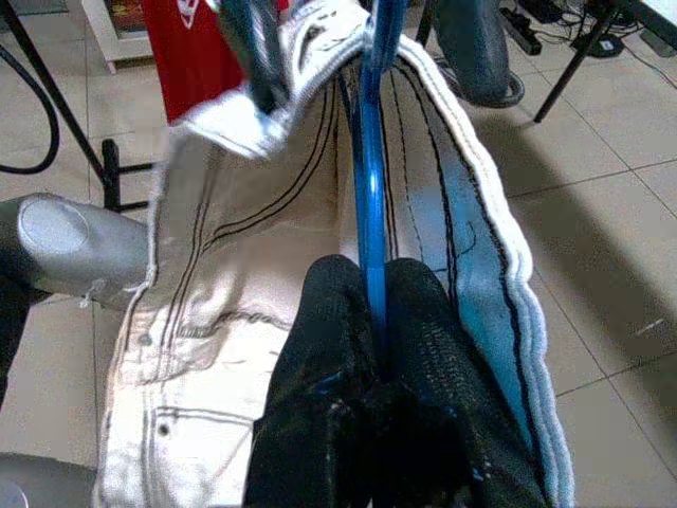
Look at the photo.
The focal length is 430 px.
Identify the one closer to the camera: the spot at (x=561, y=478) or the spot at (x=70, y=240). The spot at (x=561, y=478).
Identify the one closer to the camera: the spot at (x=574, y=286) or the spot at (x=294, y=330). The spot at (x=294, y=330).
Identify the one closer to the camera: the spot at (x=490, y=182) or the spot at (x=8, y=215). The spot at (x=490, y=182).
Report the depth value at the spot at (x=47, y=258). 36.2 centimetres.
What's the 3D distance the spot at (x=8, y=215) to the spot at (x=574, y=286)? 111.0 centimetres.
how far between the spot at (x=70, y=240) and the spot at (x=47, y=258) 2.3 centimetres.
